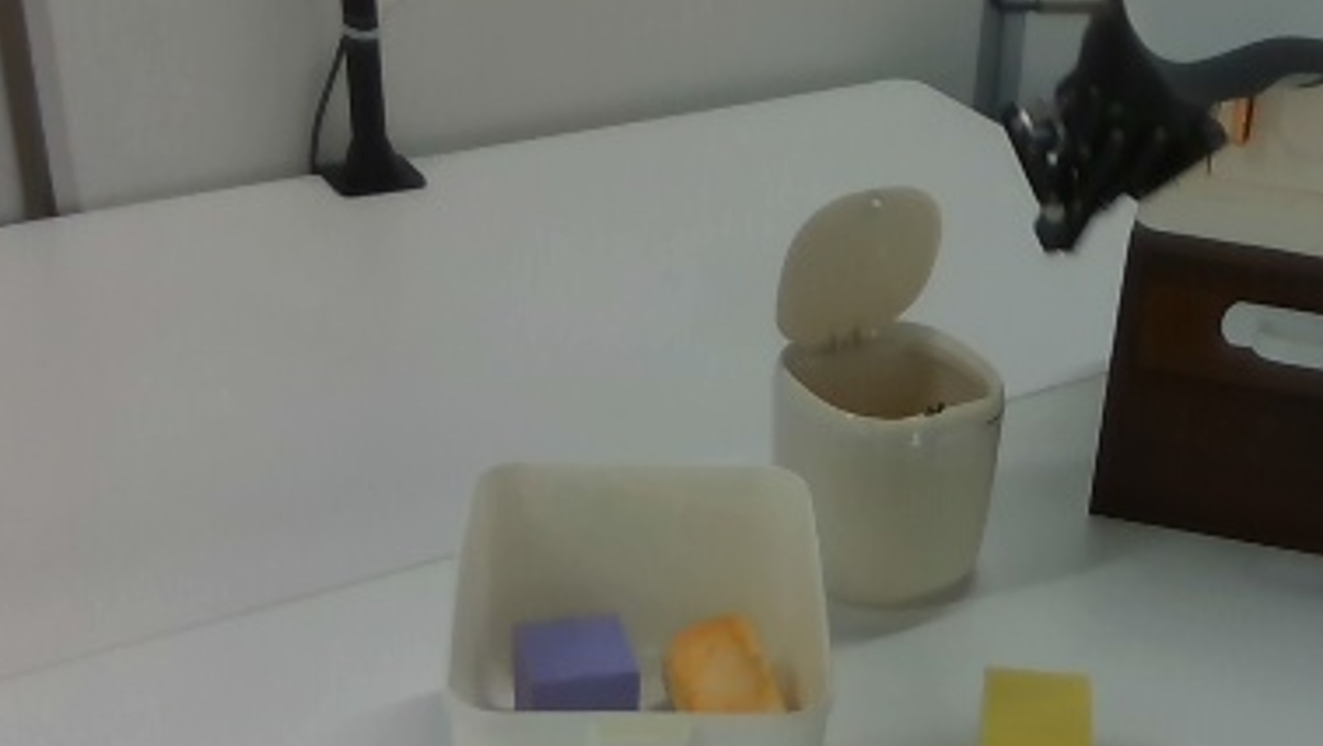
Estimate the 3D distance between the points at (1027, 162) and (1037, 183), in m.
0.019
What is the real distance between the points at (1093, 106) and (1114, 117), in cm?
1.6
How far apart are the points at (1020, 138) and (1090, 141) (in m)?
0.037
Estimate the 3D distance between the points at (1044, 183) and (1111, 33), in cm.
9.1
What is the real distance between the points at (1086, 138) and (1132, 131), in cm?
2.5
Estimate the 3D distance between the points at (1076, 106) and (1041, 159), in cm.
3.2
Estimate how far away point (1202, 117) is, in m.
1.037
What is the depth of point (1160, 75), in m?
1.009
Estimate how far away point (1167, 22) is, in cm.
84.1
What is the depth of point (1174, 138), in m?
1.072
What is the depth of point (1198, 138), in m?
1.104
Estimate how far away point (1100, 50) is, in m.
1.025
